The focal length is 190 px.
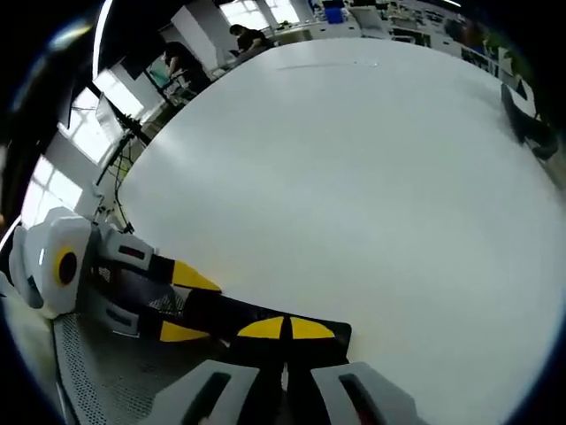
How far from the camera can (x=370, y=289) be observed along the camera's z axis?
12.5 centimetres

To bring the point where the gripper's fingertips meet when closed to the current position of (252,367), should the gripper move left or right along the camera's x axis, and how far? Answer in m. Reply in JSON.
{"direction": "left", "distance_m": 0.023}

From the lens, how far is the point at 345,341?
0.351 ft

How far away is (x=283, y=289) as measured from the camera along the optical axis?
5.86 inches

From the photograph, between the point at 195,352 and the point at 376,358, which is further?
the point at 195,352

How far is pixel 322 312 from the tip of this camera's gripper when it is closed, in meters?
0.02

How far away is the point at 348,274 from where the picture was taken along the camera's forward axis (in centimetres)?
13.6

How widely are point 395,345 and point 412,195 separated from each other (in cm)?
12.9

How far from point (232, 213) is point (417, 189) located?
19.7cm

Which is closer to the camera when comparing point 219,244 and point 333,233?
point 333,233

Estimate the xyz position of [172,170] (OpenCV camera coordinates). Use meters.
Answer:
(-0.236, -0.121, 0.328)

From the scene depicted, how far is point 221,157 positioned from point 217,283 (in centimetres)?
19.6

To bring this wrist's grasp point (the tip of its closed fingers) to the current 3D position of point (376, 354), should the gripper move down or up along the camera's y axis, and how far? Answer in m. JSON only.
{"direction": "down", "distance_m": 0.038}

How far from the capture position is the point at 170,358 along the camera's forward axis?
5.15 inches

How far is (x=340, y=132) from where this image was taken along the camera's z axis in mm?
203

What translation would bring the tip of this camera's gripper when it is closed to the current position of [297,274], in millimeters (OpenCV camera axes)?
(0, -17, 23)

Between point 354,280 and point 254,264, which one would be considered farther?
point 254,264

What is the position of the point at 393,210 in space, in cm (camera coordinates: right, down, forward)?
(9.5, -1.5, 14.3)

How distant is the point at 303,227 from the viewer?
167mm

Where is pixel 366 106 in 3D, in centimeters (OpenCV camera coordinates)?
(12.1, -17.8, 21.1)

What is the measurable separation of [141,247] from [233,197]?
0.12 m

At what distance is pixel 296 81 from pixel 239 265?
396 millimetres

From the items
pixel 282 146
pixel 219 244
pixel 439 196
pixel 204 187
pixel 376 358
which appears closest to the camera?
pixel 376 358

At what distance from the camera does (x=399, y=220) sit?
13.7 cm

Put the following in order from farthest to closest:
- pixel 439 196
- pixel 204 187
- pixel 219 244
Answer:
pixel 204 187 > pixel 219 244 > pixel 439 196

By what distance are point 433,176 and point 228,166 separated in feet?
0.85

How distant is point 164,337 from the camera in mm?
121
